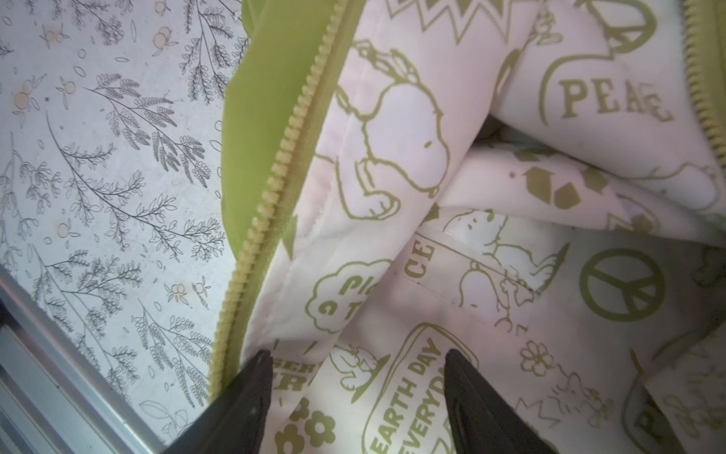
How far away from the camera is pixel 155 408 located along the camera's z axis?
0.497 ft

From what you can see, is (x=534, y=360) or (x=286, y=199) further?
(x=534, y=360)

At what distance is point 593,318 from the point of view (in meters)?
0.116

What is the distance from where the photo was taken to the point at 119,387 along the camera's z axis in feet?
0.511

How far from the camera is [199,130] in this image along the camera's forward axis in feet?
0.502

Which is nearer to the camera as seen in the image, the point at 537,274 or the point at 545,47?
the point at 545,47

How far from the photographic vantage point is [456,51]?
7.1cm

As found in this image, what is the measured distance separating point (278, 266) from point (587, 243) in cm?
13.5

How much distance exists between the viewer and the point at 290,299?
82mm

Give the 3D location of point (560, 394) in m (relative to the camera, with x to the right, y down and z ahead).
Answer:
(0.093, 0.075, 0.117)

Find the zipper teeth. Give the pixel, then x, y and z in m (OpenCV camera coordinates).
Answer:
(283, 157), at (-0.021, -0.017, 0.070)

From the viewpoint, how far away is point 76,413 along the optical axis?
6.29 inches

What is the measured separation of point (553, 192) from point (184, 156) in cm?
18.7

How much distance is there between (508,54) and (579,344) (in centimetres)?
12.2

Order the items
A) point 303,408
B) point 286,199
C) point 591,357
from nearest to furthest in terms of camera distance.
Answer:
point 286,199, point 591,357, point 303,408

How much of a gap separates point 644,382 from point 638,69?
0.121 m

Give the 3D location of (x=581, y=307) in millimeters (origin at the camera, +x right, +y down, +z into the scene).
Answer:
(103, 37, 117)

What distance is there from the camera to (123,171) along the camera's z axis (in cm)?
16.1
